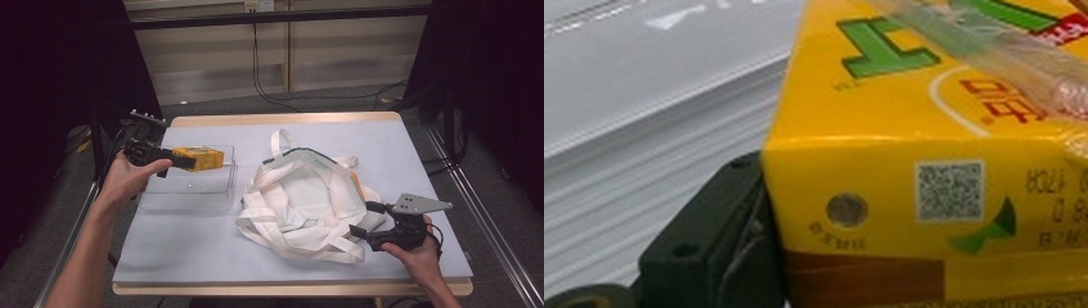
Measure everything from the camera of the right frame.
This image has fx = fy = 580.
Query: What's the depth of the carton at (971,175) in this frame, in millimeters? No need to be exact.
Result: Approx. 78mm.
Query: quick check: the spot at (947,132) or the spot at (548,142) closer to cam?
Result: The spot at (947,132).
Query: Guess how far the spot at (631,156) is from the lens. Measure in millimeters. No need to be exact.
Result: Approx. 265mm.
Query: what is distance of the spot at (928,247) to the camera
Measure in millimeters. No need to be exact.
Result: Approx. 83mm.
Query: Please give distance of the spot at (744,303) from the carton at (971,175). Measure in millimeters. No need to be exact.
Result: Approx. 34mm.
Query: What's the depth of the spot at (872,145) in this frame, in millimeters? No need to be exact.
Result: Approx. 78mm.
